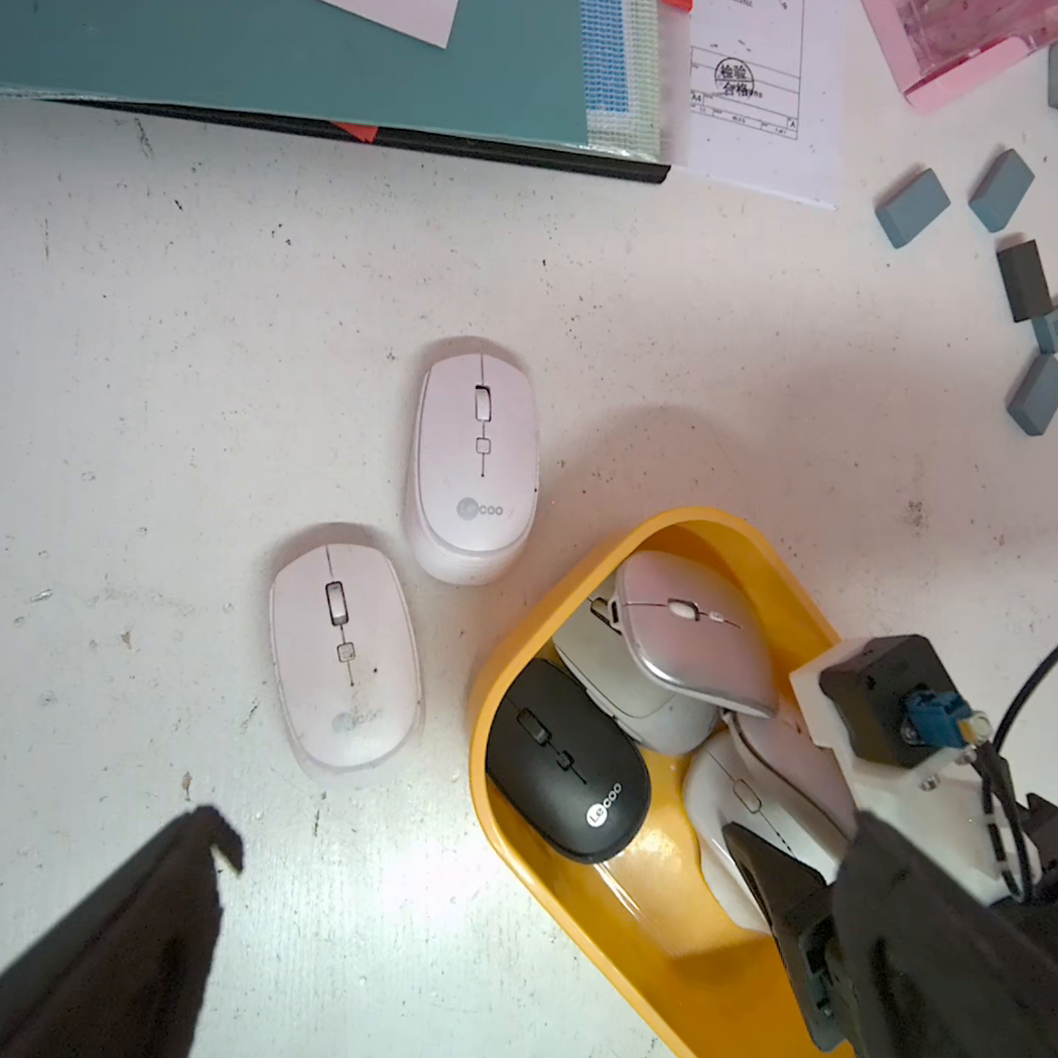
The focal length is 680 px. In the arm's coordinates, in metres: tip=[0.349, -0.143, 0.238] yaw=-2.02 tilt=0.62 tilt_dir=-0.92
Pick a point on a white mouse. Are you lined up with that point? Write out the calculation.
White mouse: at (473, 467)
Going straight down, the gripper lands at: (379, 643)
Gap right in the image: about 0.040 m
Gap up in the image: about 0.071 m
Image right, in the arm's axes = (cos(yaw), sin(yaw)) = (cos(-2.02), sin(-2.02)) = (-0.434, -0.901)
Image up, in the arm's axes = (-sin(yaw), cos(yaw)) = (0.901, -0.434)
Move = gap right * image right + gap up * image up = 0.040 * (-0.434, -0.901) + 0.071 * (0.901, -0.434) = (0.047, -0.067) m
Target = tip + move = (0.349, -0.143) + (0.047, -0.067) = (0.396, -0.210) m
Distance to move = sqrt(0.047^2 + (-0.067)^2) = 0.082 m
Lined up (within 0.02 m)? 0.082 >= 0.02, so no
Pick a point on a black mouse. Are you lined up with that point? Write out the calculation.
Black mouse: at (566, 765)
Going straight down, the gripper lands at: (379, 643)
Gap right in the image: about 0.083 m
Gap up in the image: about -0.054 m
Image right, in the arm's axes = (cos(yaw), sin(yaw)) = (cos(-2.02), sin(-2.02)) = (-0.434, -0.901)
Image up, in the arm's axes = (-sin(yaw), cos(yaw)) = (0.901, -0.434)
Move = gap right * image right + gap up * image up = 0.083 * (-0.434, -0.901) + (-0.054) * (0.901, -0.434) = (-0.085, -0.051) m
Target = tip + move = (0.349, -0.143) + (-0.085, -0.051) = (0.264, -0.194) m
Distance to move = sqrt((-0.085)^2 + (-0.051)^2) = 0.099 m
Lined up (within 0.02 m)? 0.099 >= 0.02, so no
